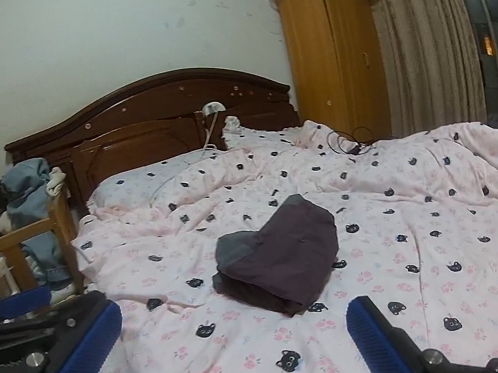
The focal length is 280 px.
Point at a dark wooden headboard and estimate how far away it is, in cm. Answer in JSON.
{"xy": [173, 98], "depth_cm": 132.7}
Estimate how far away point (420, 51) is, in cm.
135.3
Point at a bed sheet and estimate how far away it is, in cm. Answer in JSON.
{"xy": [466, 227], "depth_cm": 46.3}
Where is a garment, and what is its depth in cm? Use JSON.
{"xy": [277, 267], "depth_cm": 39.1}
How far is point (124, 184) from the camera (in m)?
0.945
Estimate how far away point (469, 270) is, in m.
0.344
